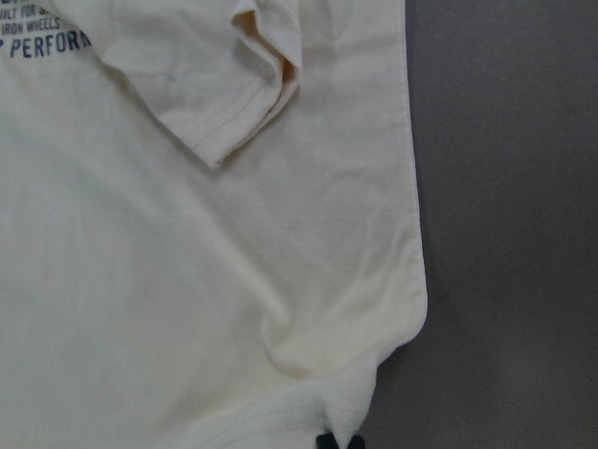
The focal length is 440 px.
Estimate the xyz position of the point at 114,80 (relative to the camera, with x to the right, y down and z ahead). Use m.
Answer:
(-0.093, -0.073, 0.224)

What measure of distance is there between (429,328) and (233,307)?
9.2 centimetres

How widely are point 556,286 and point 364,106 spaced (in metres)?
0.12

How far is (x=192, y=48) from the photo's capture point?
21.4cm

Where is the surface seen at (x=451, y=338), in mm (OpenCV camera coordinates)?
(69, 52, 201)

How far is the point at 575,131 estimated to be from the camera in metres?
0.19

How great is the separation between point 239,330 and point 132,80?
13.3 cm

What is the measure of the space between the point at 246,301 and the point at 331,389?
6.9cm

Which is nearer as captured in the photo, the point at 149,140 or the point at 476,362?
the point at 476,362

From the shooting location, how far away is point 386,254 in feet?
0.67

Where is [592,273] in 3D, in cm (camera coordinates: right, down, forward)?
(12.8, 2.1, 19.2)

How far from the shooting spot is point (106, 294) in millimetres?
226

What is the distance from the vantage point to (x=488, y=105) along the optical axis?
19.8cm

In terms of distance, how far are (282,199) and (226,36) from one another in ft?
0.27

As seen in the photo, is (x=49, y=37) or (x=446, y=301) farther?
(x=49, y=37)

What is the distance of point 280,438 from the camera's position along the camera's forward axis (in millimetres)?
168

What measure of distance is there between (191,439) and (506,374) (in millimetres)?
150

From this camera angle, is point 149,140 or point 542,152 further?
point 149,140

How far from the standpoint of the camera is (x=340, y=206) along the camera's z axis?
0.680ft

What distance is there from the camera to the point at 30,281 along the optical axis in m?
0.23

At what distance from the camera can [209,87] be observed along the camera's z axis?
0.21m
